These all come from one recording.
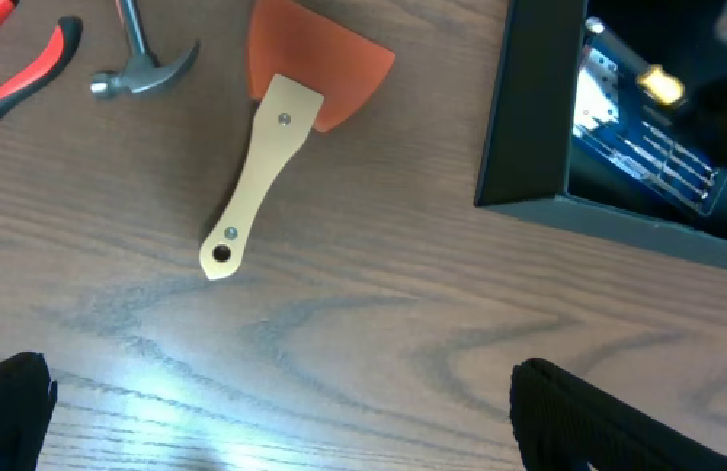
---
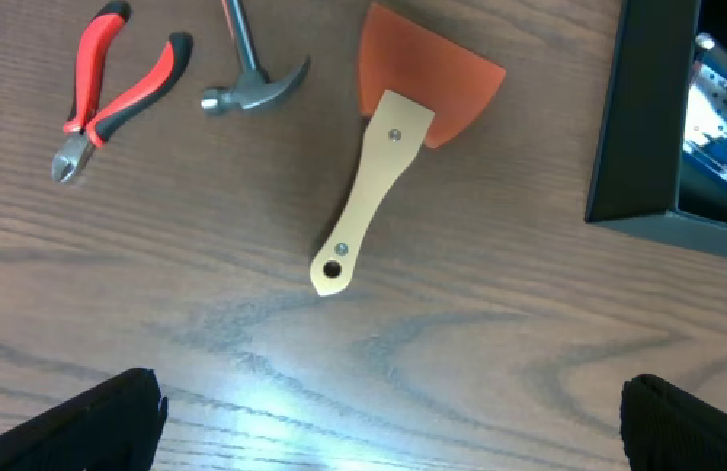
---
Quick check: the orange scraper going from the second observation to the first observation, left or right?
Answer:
left
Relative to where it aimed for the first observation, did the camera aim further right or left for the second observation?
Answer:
left
